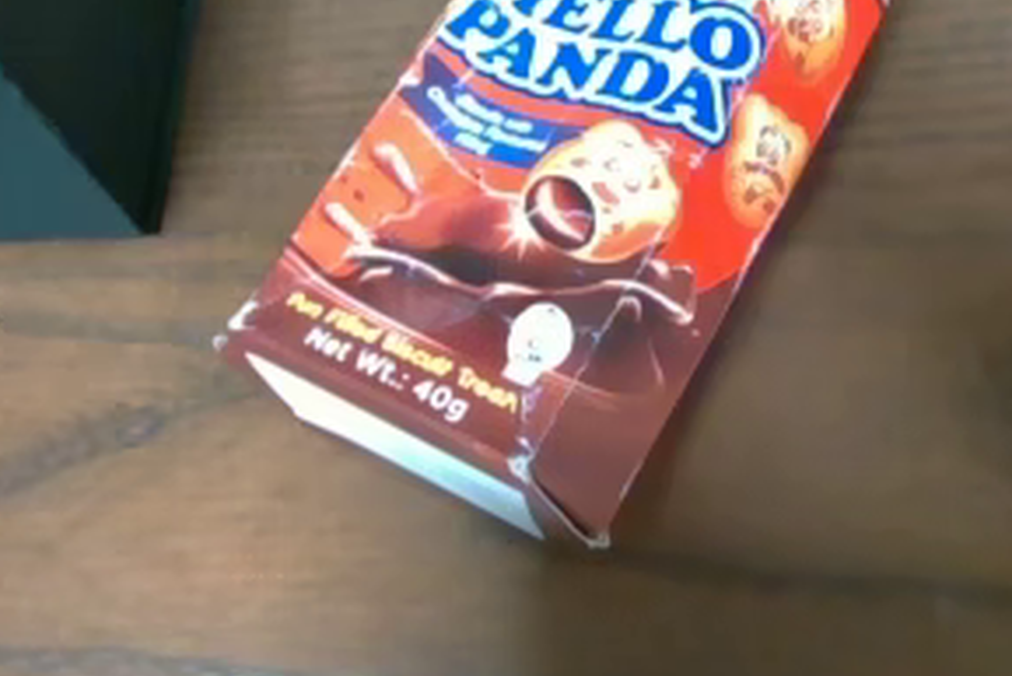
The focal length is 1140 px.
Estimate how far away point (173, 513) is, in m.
0.214
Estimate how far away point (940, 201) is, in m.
0.226
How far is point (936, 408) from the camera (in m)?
0.210
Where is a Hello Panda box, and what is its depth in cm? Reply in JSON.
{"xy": [481, 316], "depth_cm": 17.8}
